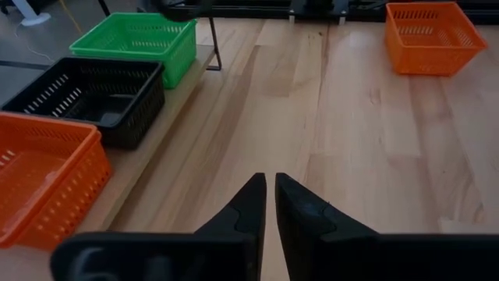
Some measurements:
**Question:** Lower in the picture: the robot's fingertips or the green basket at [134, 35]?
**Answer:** In the picture, the robot's fingertips appear lower than the green basket at [134, 35].

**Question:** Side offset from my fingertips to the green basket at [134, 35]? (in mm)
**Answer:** About 210 mm left, I think.

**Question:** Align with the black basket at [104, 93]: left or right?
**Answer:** Easy: left.

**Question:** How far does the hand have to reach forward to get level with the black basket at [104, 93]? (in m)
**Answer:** 0.267 m or so.

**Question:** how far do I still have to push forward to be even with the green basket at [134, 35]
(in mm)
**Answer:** Still 366 mm.

